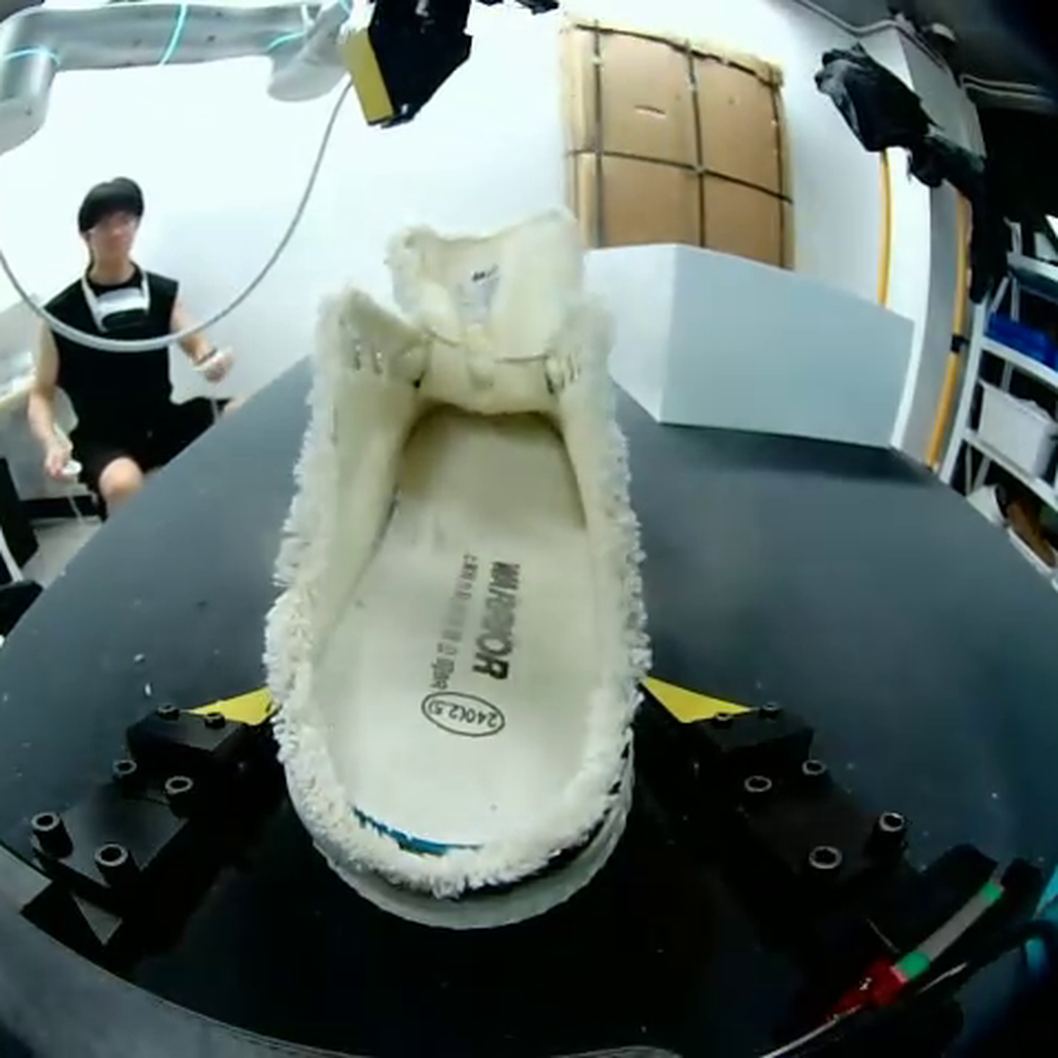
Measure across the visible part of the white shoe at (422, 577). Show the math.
Physical size: about 7.0 cm
Endpoints: (285, 589), (637, 560)
Apparent size = sqrt((637 - 285)^2 + (589 - 560)^2) = 353 px
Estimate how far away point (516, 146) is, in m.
1.113
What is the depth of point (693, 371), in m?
0.321
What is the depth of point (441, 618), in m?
0.118
